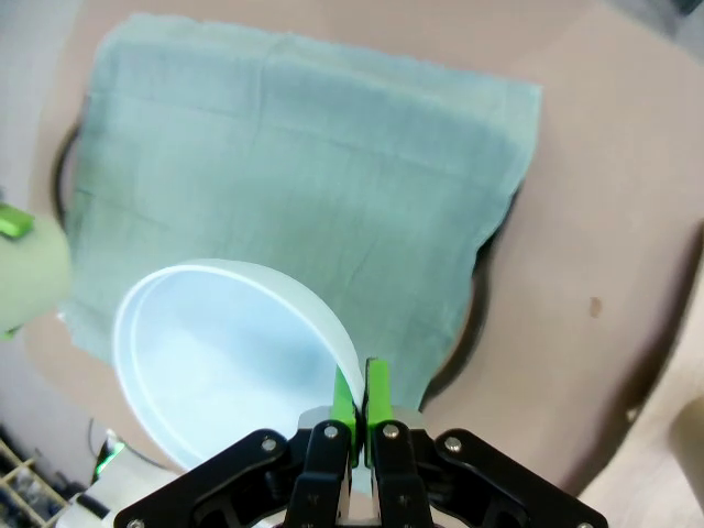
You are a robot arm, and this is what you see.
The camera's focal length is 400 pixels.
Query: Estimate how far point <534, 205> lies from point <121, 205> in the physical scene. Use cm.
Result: 36.1
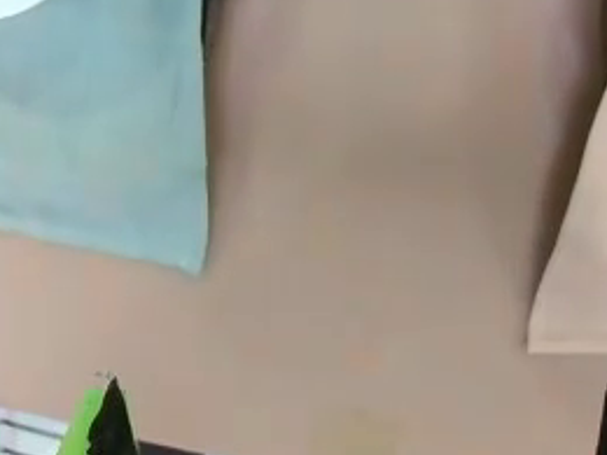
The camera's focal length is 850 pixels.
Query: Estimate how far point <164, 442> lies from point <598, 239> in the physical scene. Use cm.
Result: 26.4
